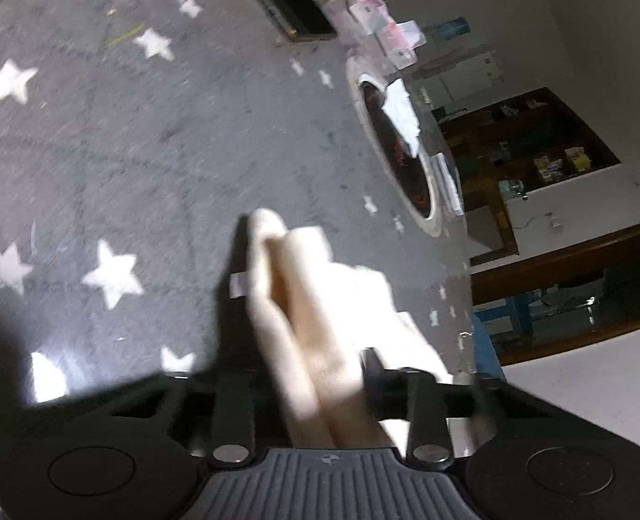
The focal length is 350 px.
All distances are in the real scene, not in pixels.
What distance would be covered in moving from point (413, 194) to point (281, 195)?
0.324 metres

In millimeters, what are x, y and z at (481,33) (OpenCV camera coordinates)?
(2101, -3042, 3447)

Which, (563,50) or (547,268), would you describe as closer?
(547,268)

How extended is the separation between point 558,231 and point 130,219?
9.434 ft

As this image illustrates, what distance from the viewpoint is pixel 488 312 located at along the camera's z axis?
293.6cm

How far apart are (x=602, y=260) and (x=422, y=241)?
2508 mm

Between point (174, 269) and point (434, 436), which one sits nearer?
point (434, 436)

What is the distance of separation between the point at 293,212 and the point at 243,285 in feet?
0.240

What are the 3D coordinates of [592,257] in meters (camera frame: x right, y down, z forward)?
(2.028, -0.041, 1.963)

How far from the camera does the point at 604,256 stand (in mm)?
1916

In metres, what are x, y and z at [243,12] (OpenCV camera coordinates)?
(-0.066, -0.210, 0.230)

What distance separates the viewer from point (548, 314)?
3.316 m

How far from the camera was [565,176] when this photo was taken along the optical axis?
99.14 inches

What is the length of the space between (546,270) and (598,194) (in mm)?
901

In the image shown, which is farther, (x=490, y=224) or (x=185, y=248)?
(x=490, y=224)

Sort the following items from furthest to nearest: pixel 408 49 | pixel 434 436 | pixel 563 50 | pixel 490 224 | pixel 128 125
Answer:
pixel 563 50 → pixel 490 224 → pixel 408 49 → pixel 128 125 → pixel 434 436

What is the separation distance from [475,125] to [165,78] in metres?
4.795

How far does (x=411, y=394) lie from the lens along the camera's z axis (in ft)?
0.283

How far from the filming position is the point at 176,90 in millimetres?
153

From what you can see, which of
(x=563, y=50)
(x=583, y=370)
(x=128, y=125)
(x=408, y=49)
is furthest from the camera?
(x=563, y=50)

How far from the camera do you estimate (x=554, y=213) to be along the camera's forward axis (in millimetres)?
2347

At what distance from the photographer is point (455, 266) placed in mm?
570

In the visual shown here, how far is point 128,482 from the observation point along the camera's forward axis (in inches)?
1.77
